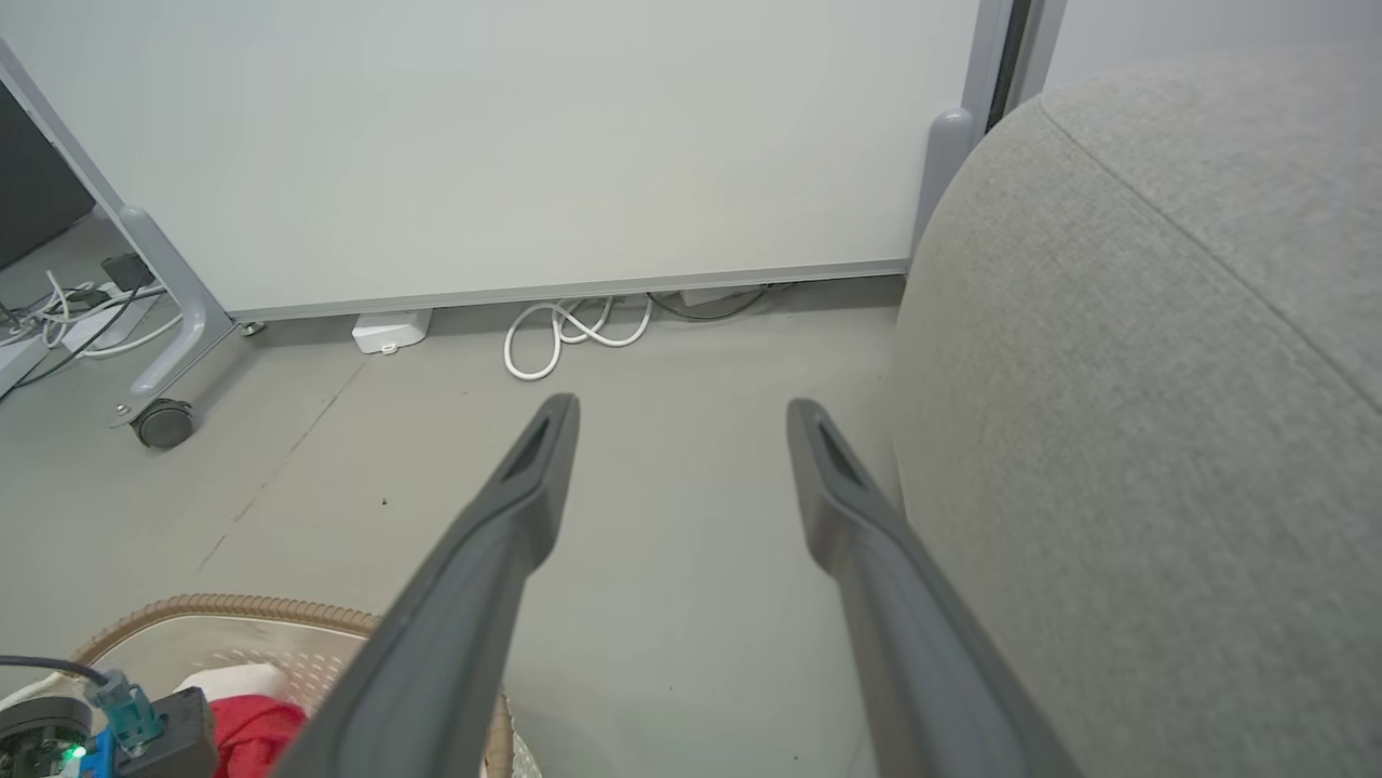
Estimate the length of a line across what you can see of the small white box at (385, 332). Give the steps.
Physical size ≈ 10.1 cm
Opposite edges: (352, 335), (426, 330)
Size in pixels = √((426 - 352)² + (335 - 330)²) = 74 px
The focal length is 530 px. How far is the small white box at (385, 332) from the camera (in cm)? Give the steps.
Depth = focal length × physical size / size in pixels = 530 × 10.1 / 74 = 72.3 cm
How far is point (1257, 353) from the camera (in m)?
0.118
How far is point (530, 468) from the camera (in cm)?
8.6
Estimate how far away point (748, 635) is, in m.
0.413
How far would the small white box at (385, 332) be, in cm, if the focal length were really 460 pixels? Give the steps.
Depth = focal length × physical size / size in pixels = 460 × 10.1 / 74 = 62.8 cm
